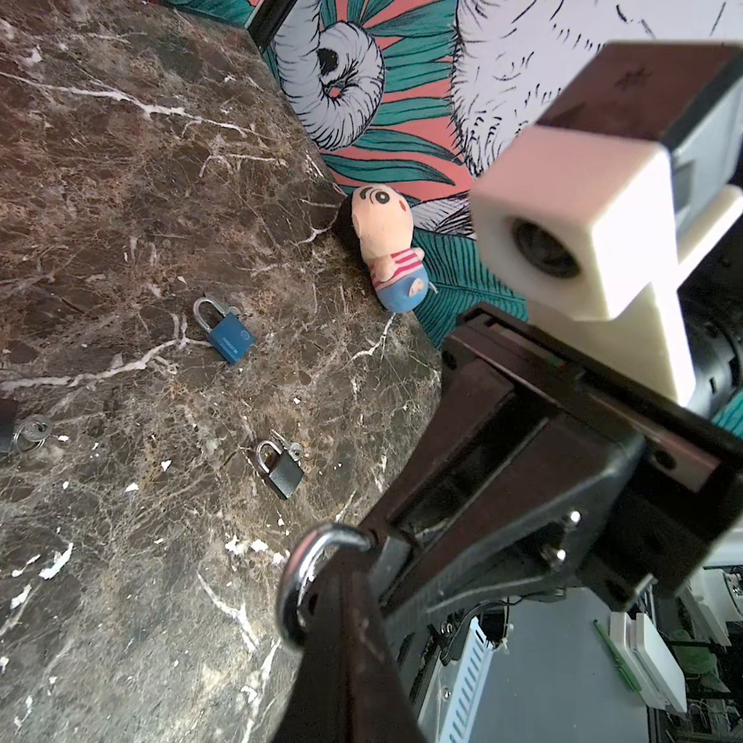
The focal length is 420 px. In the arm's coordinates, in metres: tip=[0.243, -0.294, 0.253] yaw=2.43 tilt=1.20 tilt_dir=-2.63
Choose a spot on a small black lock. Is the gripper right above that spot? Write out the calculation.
Small black lock: pixel (287, 473)
Going straight down, the gripper lands at: (61, 644)
Error right in the picture ≈ 0.140 m
Error up in the picture ≈ 0.125 m
Picture right, in the arm's axes = (cos(yaw), sin(yaw)) = (cos(2.43), sin(2.43)) = (-0.757, 0.653)
Picture up, in the arm's axes = (-sin(yaw), cos(yaw)) = (-0.653, -0.757)
Move = error right × picture right + error up × picture up = 0.140 × (-0.757, 0.653) + 0.125 × (-0.653, -0.757) = (-0.188, -0.003) m
New position = tip + move = (0.243, -0.294) + (-0.188, -0.003) = (0.055, -0.297) m
Distance to move = √((-0.188)² + (-0.003)²) = 0.188 m
Lined up (within 0.02 m)? 0.188 ≥ 0.02, so no
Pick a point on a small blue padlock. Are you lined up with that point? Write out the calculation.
Small blue padlock: pixel (229, 336)
Going straight down, the gripper lands at: (61, 644)
Error right in the picture ≈ 0.060 m
Error up in the picture ≈ 0.227 m
Picture right, in the arm's axes = (cos(yaw), sin(yaw)) = (cos(2.43), sin(2.43)) = (-0.757, 0.653)
Picture up, in the arm's axes = (-sin(yaw), cos(yaw)) = (-0.653, -0.757)
Move = error right × picture right + error up × picture up = 0.060 × (-0.757, 0.653) + 0.227 × (-0.653, -0.757) = (-0.194, -0.133) m
New position = tip + move = (0.243, -0.294) + (-0.194, -0.133) = (0.049, -0.427) m
Distance to move = √((-0.194)² + (-0.133)²) = 0.235 m
Lined up (within 0.02 m)? 0.235 ≥ 0.02, so no
